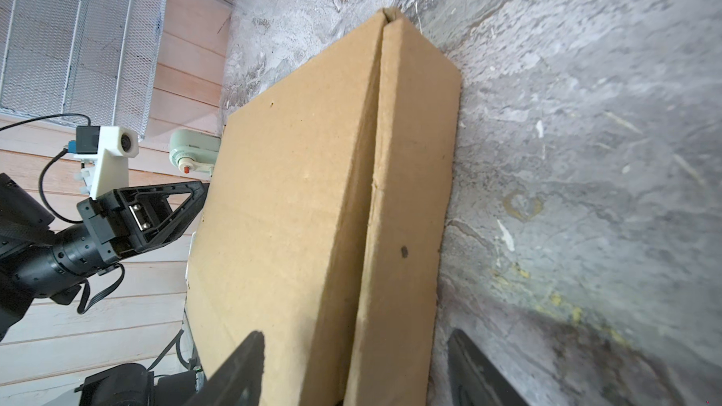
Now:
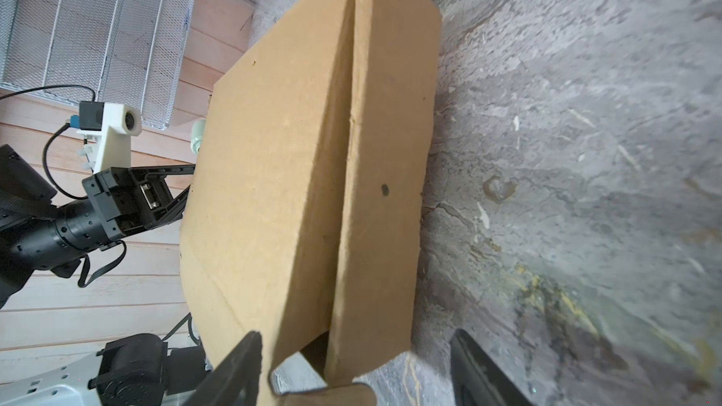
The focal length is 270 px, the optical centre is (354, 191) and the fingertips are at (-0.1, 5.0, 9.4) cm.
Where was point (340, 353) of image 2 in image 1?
out of view
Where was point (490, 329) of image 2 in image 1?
[523, 369]
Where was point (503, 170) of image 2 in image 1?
[527, 183]
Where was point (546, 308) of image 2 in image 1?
[592, 347]
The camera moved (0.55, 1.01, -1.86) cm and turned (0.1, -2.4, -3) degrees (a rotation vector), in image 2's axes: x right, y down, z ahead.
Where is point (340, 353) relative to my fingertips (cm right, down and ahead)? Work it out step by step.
Match in image 1: out of view, so can't triangulate
Estimated depth ≈ 10.9 cm
Right of the camera ≈ -0.6 cm
Down from the camera ≈ 6.1 cm
From the fingertips = (right, down, depth) − fingertips = (-0.6, 6.1, 10.9) − (-0.1, 5.0, 9.4) = (-0.5, 1.1, 1.5) cm
Between the fingers? maybe
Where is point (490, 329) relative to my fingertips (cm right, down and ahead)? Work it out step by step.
Match in image 1: (523, 369)
Lens distortion: small
Corrected for the turn = (523, 369) rotated by (-0.1, 2.4, 3) degrees = (529, 384)
Disparity in y = 384 − 329 = 55 px
Pixels from centre = 384 − 191 = 193 px
Depth = (focal length × move down − pixels from centre × move ahead) ÷ disparity = (270 × 1.01 − 193 × (-1.86)) ÷ 55 = (272.7 − (-358.98)) ÷ 55 = 631.68 ÷ 55 = 11.5 cm
Right of the camera ≈ 5.9 cm
Down from the camera ≈ 5.5 cm
From the fingertips = (right, down, depth) − fingertips = (5.9, 5.5, 11.5) − (-0.1, 5.0, 9.4) = (6.0, 0.5, 2.1) cm
Between the fingers? no
